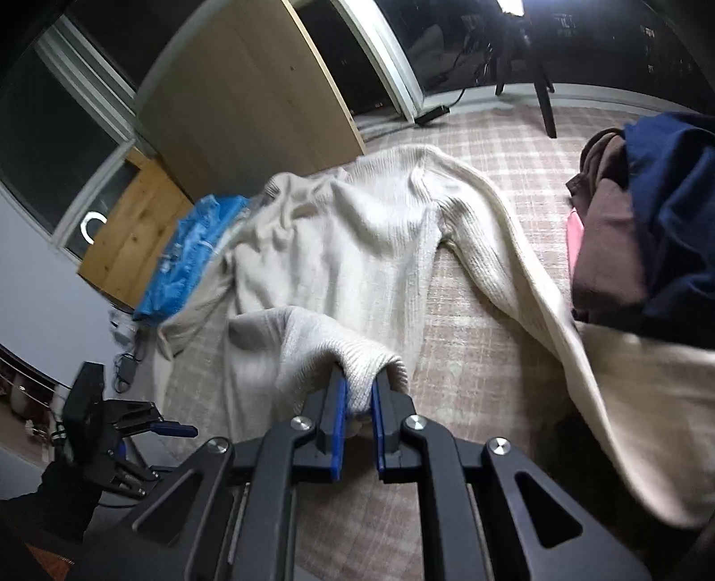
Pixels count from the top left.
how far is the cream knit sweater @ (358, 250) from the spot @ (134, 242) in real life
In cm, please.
67.3 cm
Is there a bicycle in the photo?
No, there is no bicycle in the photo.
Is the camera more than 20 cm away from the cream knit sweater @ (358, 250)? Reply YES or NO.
YES
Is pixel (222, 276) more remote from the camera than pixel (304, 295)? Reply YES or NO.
YES
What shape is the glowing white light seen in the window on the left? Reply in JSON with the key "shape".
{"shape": "ring"}
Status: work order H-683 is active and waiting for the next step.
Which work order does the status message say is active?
The active work order is H-683.
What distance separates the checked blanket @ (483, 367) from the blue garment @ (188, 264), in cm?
50.9 cm
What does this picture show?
A gripper with two dark jaws holds the lower edge of a cream ribbed sweater spread on a checked surface, with folded clothes to the right and a blue plastic bag to the left.
